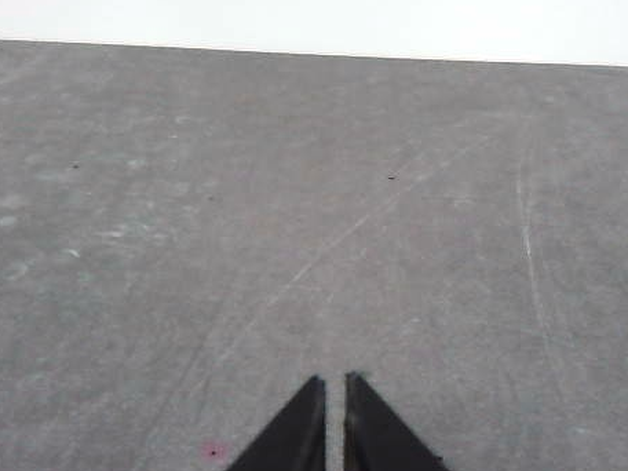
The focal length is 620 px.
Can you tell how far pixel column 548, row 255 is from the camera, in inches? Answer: 15.0 in.
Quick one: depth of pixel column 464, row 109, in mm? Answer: 582 mm.
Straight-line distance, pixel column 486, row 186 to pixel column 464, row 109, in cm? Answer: 15.2 cm.
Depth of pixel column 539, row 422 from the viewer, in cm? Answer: 27.0 cm.
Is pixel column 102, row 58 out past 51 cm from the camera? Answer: Yes.
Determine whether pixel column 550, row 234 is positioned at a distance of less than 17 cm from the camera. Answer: No.
